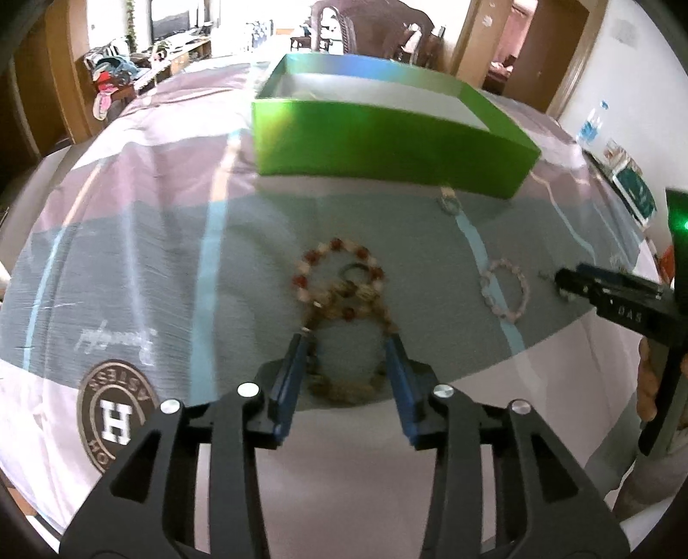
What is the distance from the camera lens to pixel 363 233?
19.3cm

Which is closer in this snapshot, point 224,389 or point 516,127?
point 224,389

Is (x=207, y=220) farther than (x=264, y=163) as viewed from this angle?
No

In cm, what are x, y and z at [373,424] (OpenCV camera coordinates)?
(1.6, 7.8, 12.7)

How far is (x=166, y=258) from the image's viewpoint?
15.8 cm

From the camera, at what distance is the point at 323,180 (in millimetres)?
218

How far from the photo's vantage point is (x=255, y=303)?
15.4 centimetres

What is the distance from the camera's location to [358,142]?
0.192 meters

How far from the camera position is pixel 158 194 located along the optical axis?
187 mm

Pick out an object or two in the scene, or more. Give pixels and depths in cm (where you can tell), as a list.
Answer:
- green box (388,137): 18.9 cm
- brown bead necklace (345,301)

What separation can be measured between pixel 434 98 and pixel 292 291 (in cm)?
36.7

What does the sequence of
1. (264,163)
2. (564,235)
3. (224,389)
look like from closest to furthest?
1. (224,389)
2. (264,163)
3. (564,235)

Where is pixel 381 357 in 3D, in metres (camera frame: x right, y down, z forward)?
(0.022, 0.045, 0.148)

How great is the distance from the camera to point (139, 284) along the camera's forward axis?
0.144 meters

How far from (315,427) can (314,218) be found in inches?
5.57

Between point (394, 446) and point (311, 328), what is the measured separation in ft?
0.271

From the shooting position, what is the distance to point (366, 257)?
182 millimetres

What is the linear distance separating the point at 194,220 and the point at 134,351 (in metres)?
0.108
